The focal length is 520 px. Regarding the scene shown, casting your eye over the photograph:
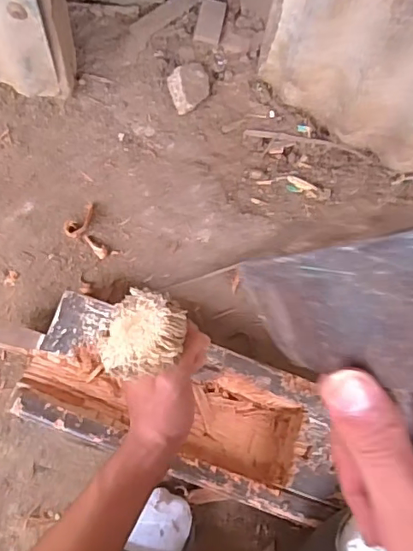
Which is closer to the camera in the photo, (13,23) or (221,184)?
(13,23)

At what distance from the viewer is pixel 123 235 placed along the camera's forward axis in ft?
1.952

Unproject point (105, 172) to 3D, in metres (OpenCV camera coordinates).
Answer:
(-0.118, -0.120, 0.612)

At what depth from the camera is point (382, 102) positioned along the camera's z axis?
58.0cm

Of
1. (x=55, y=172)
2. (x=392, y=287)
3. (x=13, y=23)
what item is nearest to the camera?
(x=392, y=287)

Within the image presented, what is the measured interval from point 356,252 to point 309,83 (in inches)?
20.07

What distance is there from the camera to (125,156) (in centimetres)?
61.9

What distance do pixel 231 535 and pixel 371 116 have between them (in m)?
0.491

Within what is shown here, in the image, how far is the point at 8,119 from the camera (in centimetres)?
60.8

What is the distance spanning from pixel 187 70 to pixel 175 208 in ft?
0.544

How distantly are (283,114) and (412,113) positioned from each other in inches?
6.06

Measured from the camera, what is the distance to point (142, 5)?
636 millimetres

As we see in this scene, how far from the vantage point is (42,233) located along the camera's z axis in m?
0.587

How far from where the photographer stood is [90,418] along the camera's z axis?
50.1 cm

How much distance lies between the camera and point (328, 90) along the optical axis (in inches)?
24.32

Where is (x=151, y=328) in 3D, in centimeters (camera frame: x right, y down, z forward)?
(-3.7, 3.6, 34.7)

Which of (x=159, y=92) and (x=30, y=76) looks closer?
(x=30, y=76)

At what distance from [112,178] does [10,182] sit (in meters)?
0.116

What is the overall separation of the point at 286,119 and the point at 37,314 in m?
0.383

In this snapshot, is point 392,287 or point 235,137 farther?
point 235,137

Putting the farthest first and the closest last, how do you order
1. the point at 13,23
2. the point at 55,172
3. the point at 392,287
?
1. the point at 55,172
2. the point at 13,23
3. the point at 392,287

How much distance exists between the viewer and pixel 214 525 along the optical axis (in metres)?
0.546

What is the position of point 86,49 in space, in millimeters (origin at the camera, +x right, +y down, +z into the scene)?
(-143, -268, 631)
